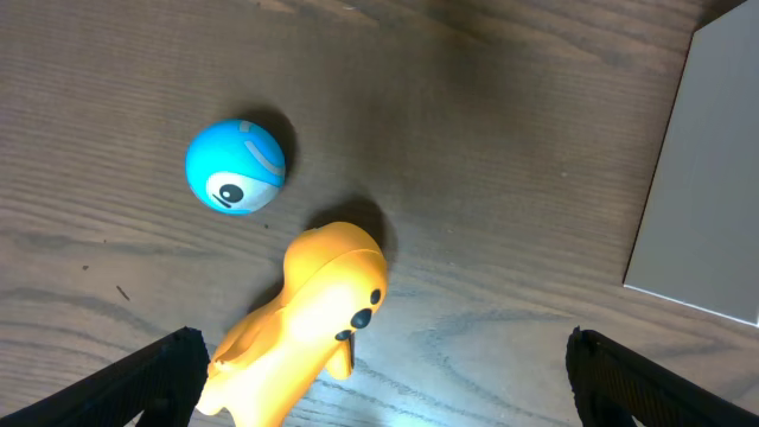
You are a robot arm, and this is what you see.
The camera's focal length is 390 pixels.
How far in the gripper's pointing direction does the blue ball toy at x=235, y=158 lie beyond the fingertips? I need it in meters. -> 0.139 meters
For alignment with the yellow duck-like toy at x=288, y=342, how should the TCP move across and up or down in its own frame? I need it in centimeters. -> left: 5.1 centimeters and down: 8.3 centimeters
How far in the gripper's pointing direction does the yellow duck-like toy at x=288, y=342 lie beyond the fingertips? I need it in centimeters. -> 8.6 centimeters
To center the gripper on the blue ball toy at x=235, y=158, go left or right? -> left
